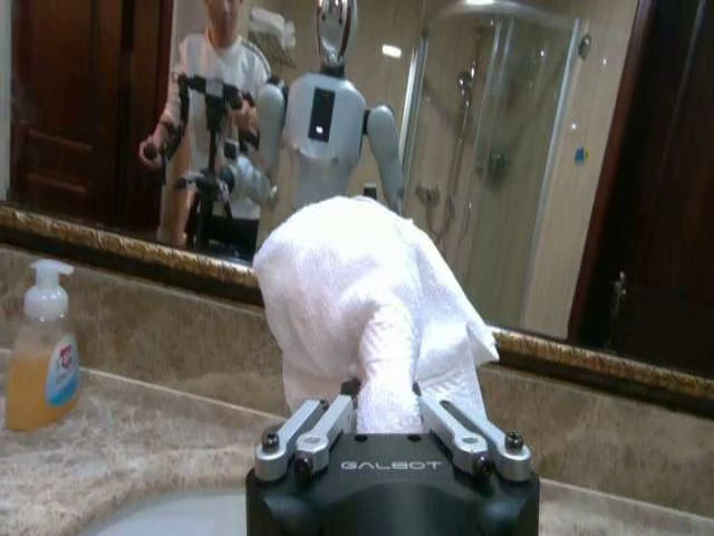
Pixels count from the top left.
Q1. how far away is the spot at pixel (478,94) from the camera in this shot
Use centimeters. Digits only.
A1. 273.7

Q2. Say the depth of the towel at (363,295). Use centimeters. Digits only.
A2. 19.1

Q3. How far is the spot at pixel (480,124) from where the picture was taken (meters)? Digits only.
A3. 2.773

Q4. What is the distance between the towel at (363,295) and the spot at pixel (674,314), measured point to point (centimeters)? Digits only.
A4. 164.5

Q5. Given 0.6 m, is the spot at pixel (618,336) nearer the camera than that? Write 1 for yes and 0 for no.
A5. 0

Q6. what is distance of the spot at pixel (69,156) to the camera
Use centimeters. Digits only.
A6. 180.5

